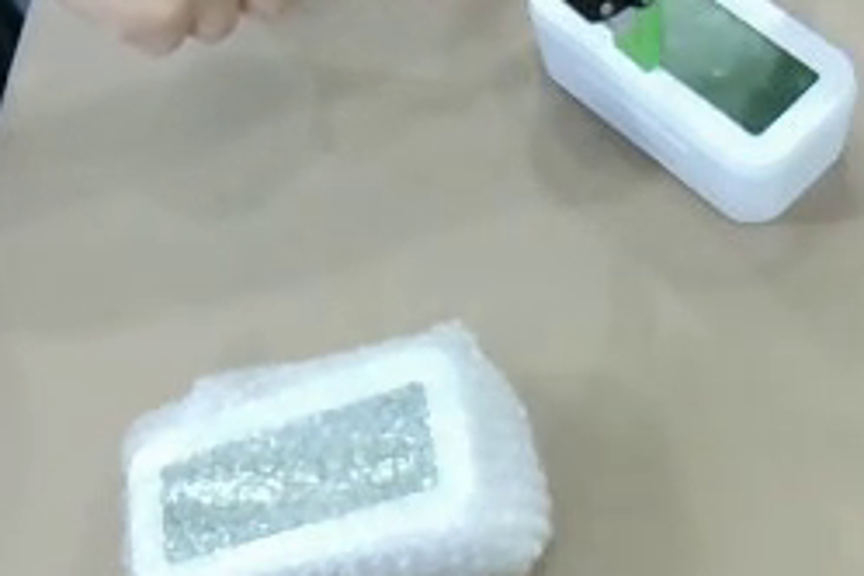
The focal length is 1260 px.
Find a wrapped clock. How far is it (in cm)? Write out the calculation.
Location: (338, 484)
Opposite edges: (127, 535), (535, 450)
Span in the image = √((535 − 127)² + (535 − 450)²) = 417 px
Actual span ≈ 15.2 cm
Depth = focal length × actual span / span in the image = 1260 × 15.2 / 417 = 45.9 cm
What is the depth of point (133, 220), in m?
0.58
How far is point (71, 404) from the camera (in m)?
0.55
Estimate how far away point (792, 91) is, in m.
0.46
